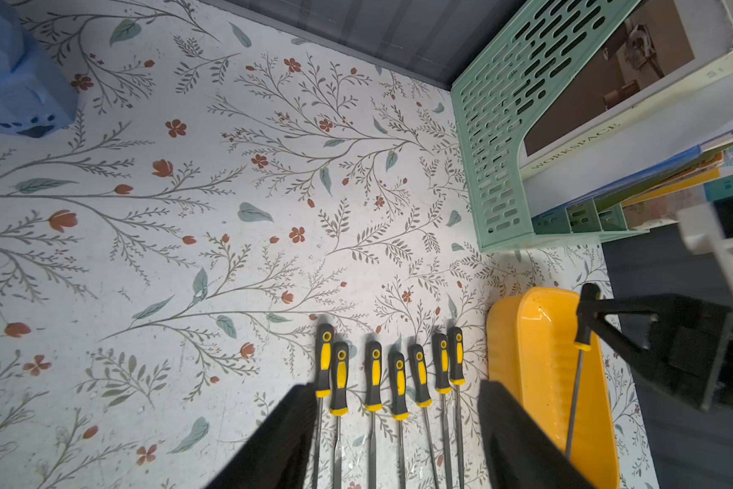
how far left-right is the black-and-yellow handle seen at [373, 365] relative to the hand
Answer in centimetres.
Answer:
The lateral move that lines the hand up with the black-and-yellow handle seen at [373, 365] is 2.0 centimeters left.
how far left-right is the mint organizer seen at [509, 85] relative to the hand
Answer in centimetres.
Answer:
The lateral move that lines the hand up with the mint organizer is 14.8 centimeters right.
what depth is the mint organizer at
Answer in centimetres.
Answer:
The camera sees the mint organizer at a depth of 35.6 centimeters.
